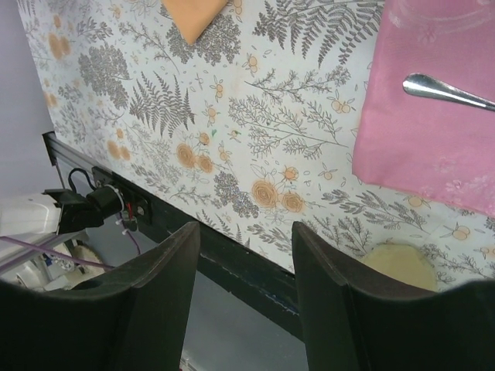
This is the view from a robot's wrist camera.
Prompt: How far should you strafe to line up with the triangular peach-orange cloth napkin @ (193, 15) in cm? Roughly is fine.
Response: Left 6 cm.

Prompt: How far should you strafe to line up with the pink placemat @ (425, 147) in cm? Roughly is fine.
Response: Right 15 cm.

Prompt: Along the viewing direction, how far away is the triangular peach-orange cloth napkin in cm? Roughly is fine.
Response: 34 cm.

